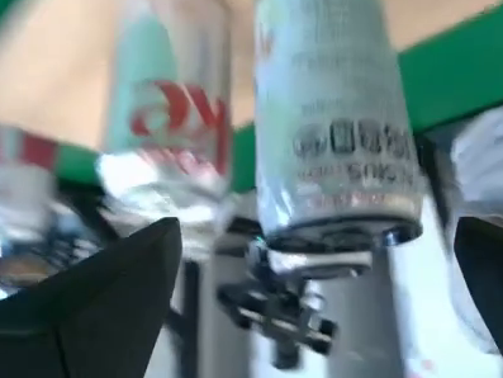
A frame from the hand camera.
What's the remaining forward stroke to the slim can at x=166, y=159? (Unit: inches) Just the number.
3.1
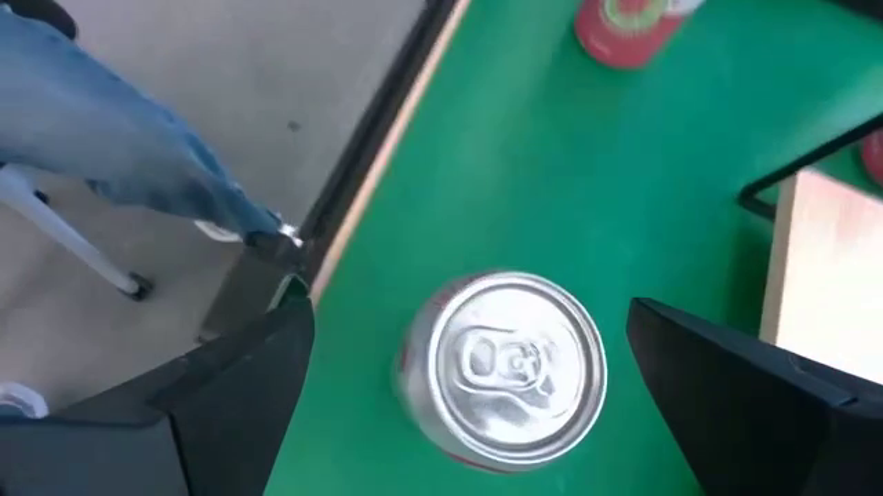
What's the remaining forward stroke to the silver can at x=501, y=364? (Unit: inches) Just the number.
0.5
